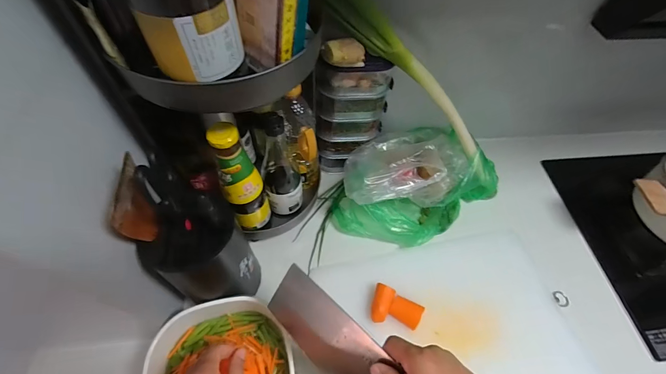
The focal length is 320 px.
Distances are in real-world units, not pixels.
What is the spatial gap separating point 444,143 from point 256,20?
1.349 ft

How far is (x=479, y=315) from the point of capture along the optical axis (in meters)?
0.593

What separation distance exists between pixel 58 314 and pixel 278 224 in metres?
0.375

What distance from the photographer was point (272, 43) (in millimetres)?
315

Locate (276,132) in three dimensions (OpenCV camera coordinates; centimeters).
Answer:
(-8.1, -7.8, 45.5)

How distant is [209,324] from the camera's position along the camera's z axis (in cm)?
52.0

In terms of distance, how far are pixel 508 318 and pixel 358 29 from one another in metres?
0.569

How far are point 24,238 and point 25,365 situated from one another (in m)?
0.213

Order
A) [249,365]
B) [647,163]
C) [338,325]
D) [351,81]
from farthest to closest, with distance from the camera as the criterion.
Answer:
[647,163] → [351,81] → [249,365] → [338,325]

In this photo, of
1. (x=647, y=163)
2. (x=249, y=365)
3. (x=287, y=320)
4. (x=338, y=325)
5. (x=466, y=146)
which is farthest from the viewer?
(x=647, y=163)

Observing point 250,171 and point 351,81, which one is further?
point 351,81

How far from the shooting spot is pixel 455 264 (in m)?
0.618

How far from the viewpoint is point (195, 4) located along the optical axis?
26.7 centimetres

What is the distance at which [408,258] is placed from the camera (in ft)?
2.097

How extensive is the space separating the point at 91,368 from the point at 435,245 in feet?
2.076

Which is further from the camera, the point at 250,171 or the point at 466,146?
the point at 466,146

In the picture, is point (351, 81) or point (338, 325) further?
point (351, 81)

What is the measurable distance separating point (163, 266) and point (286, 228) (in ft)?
0.826

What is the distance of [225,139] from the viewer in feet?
1.312

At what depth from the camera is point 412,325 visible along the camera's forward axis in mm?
552

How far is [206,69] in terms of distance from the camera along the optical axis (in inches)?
11.58

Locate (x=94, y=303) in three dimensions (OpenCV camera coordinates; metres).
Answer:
(-0.399, 0.195, 0.534)

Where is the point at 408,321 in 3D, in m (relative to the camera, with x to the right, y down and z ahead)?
(0.132, 0.236, 0.555)
